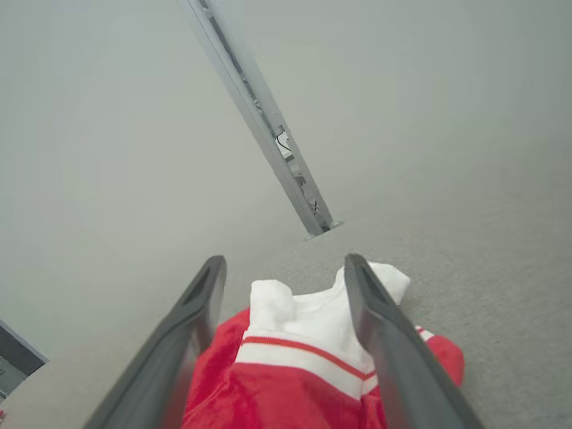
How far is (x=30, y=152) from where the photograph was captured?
2.185ft

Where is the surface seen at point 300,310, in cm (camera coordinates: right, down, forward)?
(0.9, 6.1, 18.3)

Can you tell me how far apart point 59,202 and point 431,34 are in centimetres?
90.3

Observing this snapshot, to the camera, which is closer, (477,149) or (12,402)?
(12,402)

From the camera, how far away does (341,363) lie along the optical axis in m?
0.142

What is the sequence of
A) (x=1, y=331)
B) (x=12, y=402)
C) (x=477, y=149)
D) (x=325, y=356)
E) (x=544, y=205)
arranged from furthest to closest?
1. (x=1, y=331)
2. (x=477, y=149)
3. (x=12, y=402)
4. (x=544, y=205)
5. (x=325, y=356)

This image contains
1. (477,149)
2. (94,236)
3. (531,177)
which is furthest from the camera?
(94,236)

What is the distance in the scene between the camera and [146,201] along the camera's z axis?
0.713 meters

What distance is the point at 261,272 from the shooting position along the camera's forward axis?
408mm

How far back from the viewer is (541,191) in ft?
0.919

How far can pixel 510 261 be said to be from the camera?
0.724 feet

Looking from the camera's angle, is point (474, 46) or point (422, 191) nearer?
point (422, 191)

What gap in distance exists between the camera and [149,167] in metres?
0.684

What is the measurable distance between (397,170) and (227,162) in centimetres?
38.8

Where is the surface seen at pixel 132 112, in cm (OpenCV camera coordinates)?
(-33.0, -21.9, 64.1)

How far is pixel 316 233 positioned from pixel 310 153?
0.200 m

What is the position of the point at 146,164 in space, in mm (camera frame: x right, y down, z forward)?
(-323, -114, 682)

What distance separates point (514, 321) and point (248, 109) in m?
0.591

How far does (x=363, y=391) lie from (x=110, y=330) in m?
0.950

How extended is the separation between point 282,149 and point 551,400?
61.3 centimetres

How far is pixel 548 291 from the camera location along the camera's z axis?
0.185 metres

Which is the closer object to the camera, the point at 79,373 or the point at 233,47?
the point at 79,373

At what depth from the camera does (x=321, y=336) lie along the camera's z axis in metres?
0.148
